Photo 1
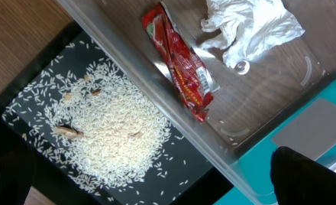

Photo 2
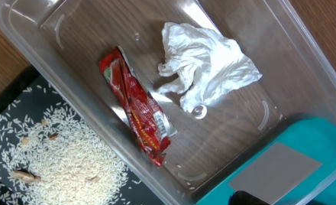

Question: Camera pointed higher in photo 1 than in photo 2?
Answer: No

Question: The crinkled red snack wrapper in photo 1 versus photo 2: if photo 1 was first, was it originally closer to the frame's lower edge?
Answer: No

